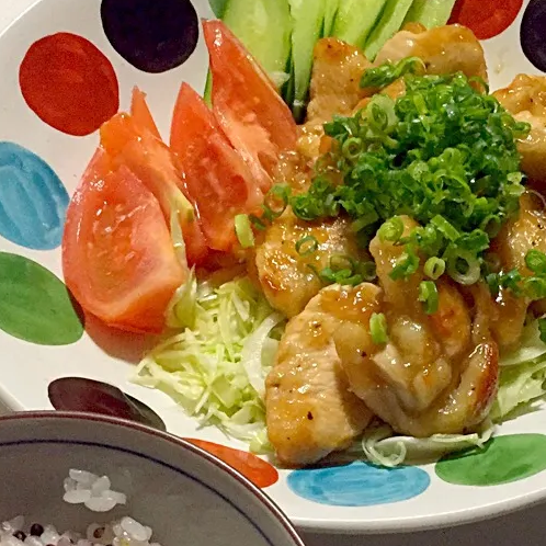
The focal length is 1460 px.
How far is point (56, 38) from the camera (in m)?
0.433
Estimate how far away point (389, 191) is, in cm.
41.0
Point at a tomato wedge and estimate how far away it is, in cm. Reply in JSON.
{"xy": [120, 249], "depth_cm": 41.7}
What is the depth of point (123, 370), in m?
0.413
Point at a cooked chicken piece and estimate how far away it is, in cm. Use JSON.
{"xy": [419, 356], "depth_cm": 39.0}
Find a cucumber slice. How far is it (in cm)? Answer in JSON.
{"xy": [304, 15], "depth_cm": 46.4}
